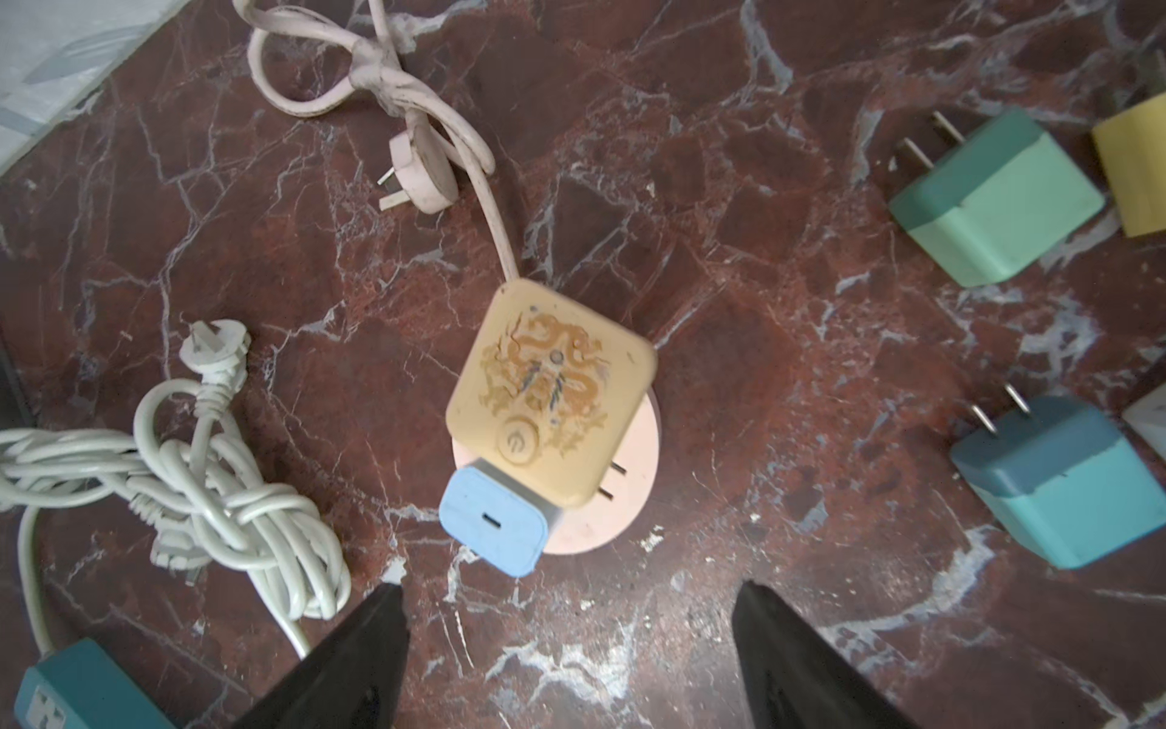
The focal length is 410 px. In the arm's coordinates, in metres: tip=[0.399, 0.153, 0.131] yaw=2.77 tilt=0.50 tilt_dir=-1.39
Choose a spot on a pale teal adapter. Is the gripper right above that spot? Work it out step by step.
Pale teal adapter: at (1050, 464)
Where the gripper would land: (629, 480)
Gap right in the picture ≈ 0.152 m
Gap up in the picture ≈ 0.016 m
Picture right, in the arm's axes = (cos(yaw), sin(yaw)) = (cos(2.77), sin(2.77)) = (-0.932, 0.363)
Picture up, in the arm's axes = (-sin(yaw), cos(yaw)) = (-0.363, -0.932)
Move = gap right * picture right + gap up * picture up = 0.152 * (-0.932, 0.363) + 0.016 * (-0.363, -0.932) = (-0.147, 0.040) m
Target = tip + move = (0.399, 0.153) + (-0.147, 0.040) = (0.252, 0.193) m
Length of the move = sqrt((-0.147)^2 + 0.040^2) = 0.152 m
Lined up (within 0.02 m)? 0.152 >= 0.02, so no
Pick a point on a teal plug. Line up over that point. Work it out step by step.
Teal plug: at (1005, 195)
Where the gripper would land: (629, 480)
Gap right in the picture ≈ 0.134 m
Gap up in the picture ≈ 0.107 m
Picture right, in the arm's axes = (cos(yaw), sin(yaw)) = (cos(2.77), sin(2.77)) = (-0.932, 0.363)
Picture up, in the arm's axes = (-sin(yaw), cos(yaw)) = (-0.363, -0.932)
Move = gap right * picture right + gap up * picture up = 0.134 * (-0.932, 0.363) + 0.107 * (-0.363, -0.932) = (-0.164, -0.051) m
Target = tip + move = (0.399, 0.153) + (-0.164, -0.051) = (0.235, 0.102) m
Length of the move = sqrt((-0.164)^2 + (-0.051)^2) = 0.172 m
Lined up to begin with (within 0.02 m)? 0.172 >= 0.02, so no
